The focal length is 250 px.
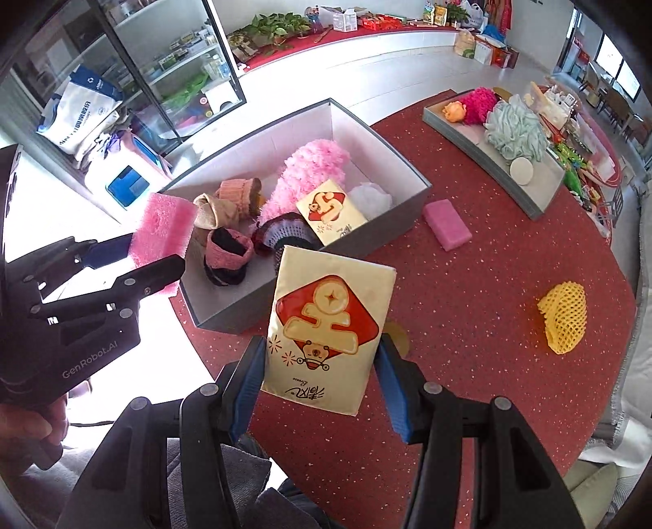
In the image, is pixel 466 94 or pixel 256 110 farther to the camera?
pixel 256 110

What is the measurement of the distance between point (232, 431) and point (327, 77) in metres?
1.91

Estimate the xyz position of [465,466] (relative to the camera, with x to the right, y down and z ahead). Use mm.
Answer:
(196, 255, 222)

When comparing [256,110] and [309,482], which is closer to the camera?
[309,482]

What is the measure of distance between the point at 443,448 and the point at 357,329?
0.06 m

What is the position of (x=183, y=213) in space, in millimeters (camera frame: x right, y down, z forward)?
(-92, -43, 146)

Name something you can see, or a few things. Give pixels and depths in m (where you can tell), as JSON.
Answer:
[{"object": "cream tissue pack", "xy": [330, 326], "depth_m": 0.106}, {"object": "red table", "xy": [469, 346], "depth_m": 0.273}, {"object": "box", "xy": [391, 228], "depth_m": 0.283}, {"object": "grey tray", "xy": [526, 195], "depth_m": 0.294}, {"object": "white puff", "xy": [371, 195], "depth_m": 0.291}, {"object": "yellow foam net", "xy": [564, 318]}]

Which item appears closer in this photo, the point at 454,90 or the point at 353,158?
the point at 353,158

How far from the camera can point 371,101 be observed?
1.19 m

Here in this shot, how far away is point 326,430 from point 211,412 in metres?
0.24

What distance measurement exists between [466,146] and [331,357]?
1.451 ft

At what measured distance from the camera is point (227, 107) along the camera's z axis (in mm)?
1189

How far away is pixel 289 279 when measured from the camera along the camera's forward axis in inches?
4.31

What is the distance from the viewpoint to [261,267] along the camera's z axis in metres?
0.33

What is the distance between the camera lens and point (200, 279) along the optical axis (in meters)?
0.30

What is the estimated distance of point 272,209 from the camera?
0.29m

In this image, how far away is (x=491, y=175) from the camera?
34.1 cm

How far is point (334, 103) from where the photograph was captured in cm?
29.2
